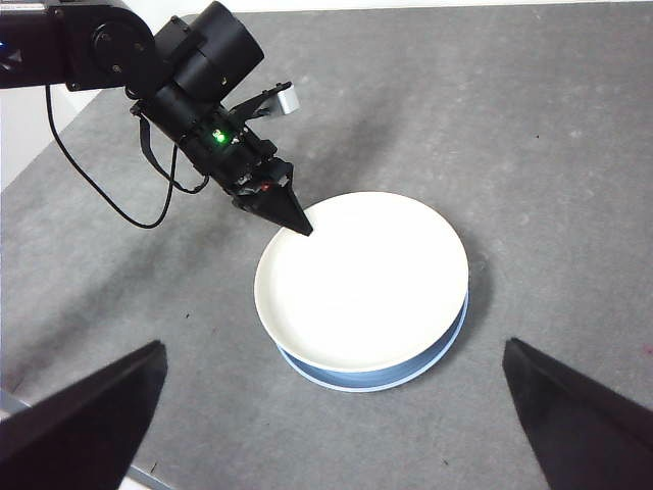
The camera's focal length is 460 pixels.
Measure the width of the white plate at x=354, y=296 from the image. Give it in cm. approximately 20.3 cm
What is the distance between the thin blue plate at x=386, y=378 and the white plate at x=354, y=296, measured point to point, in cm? approximately 8.4 cm
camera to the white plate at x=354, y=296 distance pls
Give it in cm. approximately 44.6 cm
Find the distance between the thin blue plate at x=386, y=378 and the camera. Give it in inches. approximately 15.7 in
